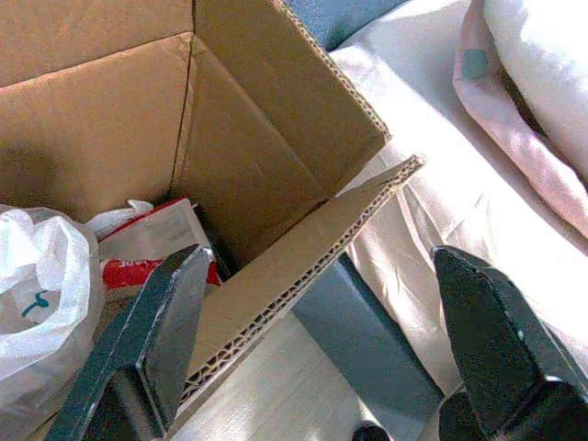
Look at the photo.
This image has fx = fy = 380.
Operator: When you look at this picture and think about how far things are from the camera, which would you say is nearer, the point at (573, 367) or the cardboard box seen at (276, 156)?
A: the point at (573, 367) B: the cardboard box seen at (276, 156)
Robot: A
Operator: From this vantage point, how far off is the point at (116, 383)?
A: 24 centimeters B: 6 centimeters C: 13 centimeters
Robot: B
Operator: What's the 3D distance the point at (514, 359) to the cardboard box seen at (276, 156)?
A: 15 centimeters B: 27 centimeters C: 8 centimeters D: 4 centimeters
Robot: B
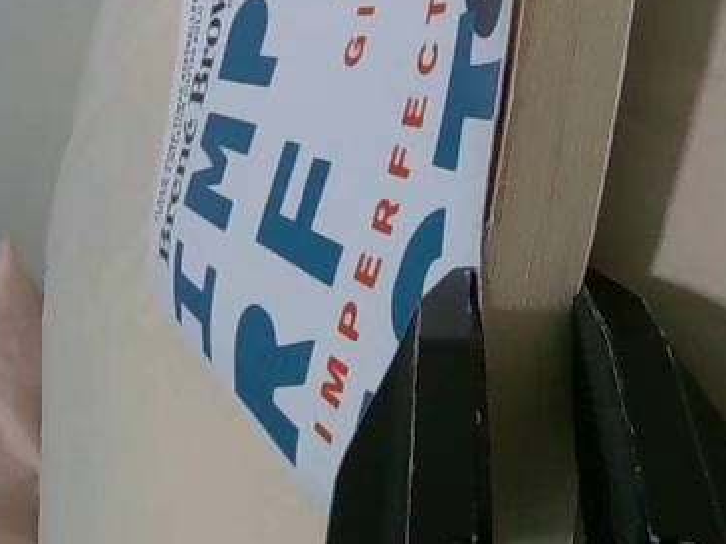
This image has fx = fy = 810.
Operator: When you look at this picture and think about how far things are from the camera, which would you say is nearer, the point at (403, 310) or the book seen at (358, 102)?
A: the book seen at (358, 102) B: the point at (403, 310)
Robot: B
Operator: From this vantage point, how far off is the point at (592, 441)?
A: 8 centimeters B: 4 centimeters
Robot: A
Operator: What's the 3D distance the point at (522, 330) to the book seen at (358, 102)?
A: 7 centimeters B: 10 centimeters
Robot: A
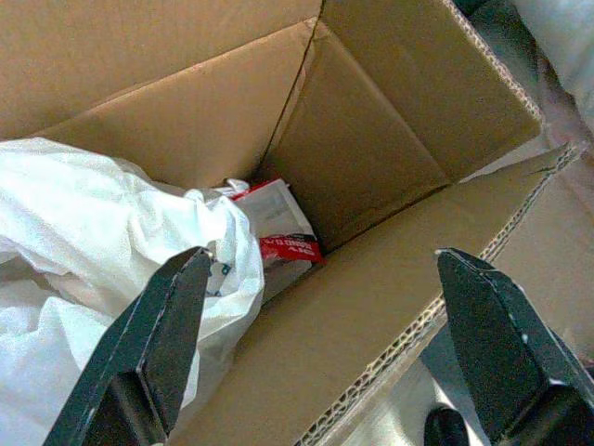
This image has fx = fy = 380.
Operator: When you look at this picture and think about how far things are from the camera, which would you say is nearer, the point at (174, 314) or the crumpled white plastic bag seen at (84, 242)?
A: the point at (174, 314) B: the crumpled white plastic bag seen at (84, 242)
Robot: A
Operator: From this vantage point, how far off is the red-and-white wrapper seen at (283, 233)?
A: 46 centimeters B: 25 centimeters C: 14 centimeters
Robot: A
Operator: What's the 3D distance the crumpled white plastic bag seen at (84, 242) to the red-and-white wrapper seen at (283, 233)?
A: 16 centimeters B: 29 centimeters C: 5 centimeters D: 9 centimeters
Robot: B
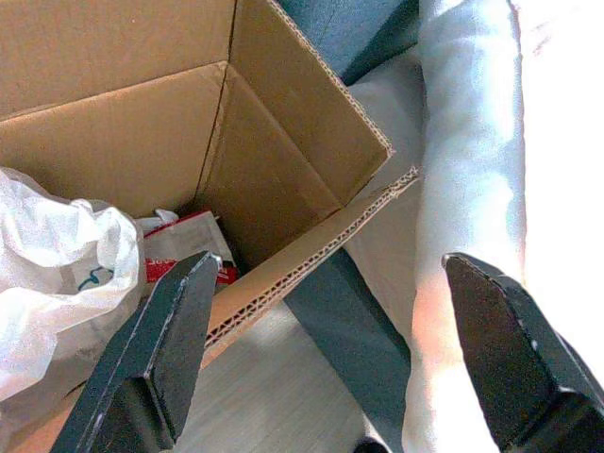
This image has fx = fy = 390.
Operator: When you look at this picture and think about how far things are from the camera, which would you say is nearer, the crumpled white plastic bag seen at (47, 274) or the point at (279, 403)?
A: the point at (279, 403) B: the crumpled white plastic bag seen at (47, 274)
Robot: B
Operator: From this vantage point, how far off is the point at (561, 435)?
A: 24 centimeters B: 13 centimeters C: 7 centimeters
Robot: C
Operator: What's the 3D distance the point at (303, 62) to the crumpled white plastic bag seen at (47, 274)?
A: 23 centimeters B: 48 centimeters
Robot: A
